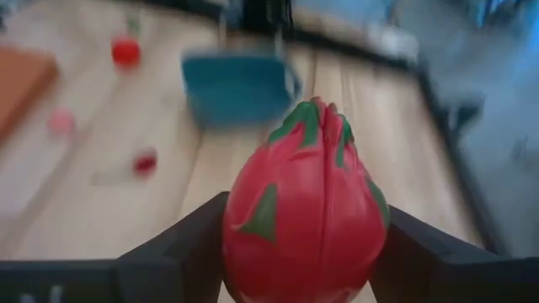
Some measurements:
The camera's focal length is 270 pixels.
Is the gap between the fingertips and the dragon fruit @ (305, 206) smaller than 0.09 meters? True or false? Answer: true
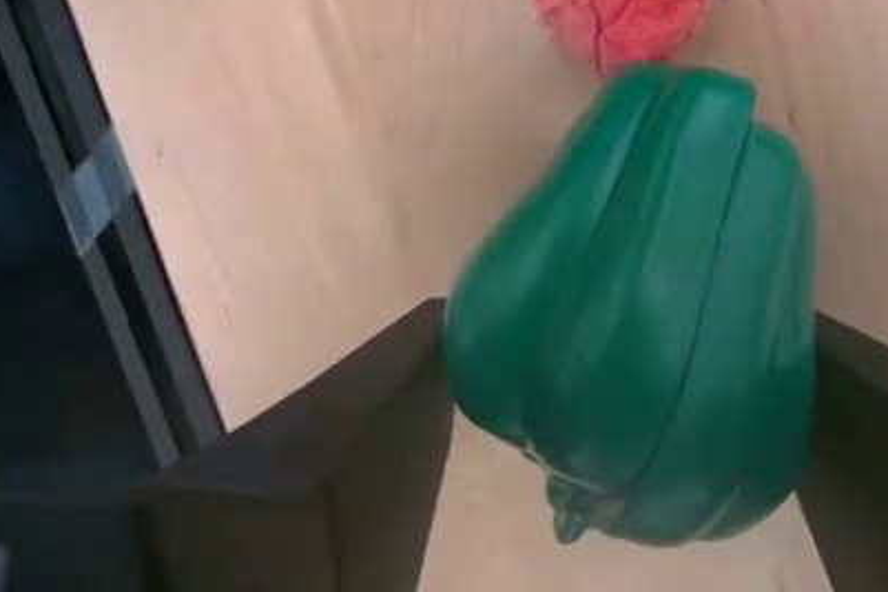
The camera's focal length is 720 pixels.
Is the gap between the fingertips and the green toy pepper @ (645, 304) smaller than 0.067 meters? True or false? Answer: true
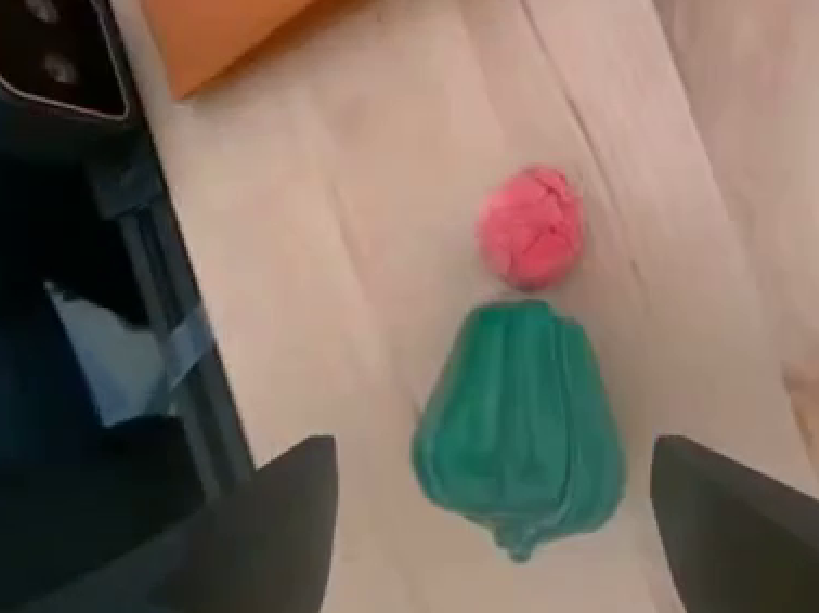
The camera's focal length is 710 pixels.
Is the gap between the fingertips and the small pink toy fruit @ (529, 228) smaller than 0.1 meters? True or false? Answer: true
